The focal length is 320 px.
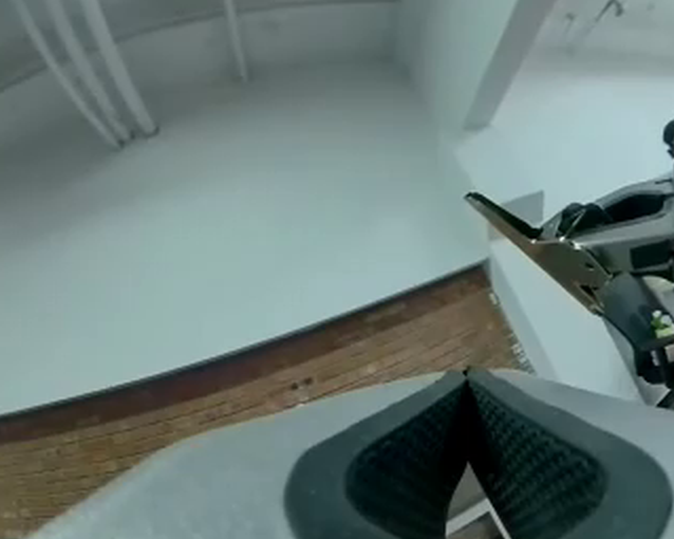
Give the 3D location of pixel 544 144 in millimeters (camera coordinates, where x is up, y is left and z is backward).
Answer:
(863, -1415, -1787)

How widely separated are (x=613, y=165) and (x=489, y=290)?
151.3 cm

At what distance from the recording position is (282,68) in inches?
80.81

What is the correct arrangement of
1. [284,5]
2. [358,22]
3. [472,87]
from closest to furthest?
[472,87] → [284,5] → [358,22]

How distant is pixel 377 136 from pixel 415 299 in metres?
1.012

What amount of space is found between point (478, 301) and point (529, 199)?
2.079 ft

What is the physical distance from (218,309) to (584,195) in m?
2.277

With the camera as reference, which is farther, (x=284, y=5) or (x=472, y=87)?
(x=284, y=5)

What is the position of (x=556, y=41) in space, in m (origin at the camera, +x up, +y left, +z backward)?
(2.079, -1.871, -1.941)

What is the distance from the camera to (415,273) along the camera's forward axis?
1.584m

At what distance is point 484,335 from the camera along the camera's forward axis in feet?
5.210

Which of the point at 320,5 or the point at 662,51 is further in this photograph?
the point at 662,51

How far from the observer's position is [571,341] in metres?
1.330

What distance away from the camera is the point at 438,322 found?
1631 millimetres

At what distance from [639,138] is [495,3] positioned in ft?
7.110

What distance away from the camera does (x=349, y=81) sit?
201.8cm

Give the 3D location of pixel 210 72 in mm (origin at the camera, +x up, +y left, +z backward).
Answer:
(1254, 932, -1968)

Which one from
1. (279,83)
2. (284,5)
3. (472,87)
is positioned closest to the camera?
(472,87)

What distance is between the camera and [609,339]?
51.25 inches

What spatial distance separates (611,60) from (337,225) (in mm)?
3625

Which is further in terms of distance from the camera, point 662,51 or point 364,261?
point 662,51

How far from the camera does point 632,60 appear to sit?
7.188ft

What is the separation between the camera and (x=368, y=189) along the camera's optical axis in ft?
5.721
